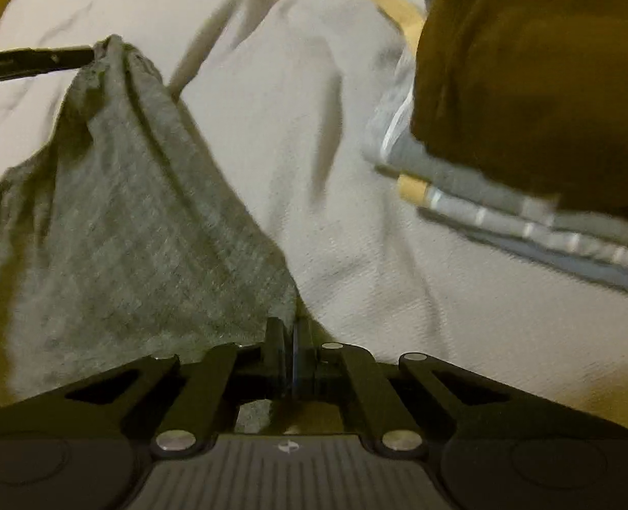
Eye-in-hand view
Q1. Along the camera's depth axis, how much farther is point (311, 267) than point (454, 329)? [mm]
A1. About 32 mm.

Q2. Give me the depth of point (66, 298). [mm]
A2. About 218 mm.

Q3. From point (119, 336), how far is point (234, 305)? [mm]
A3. About 79 mm.

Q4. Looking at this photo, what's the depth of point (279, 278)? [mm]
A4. About 168 mm.

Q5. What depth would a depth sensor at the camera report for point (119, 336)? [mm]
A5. About 189 mm.

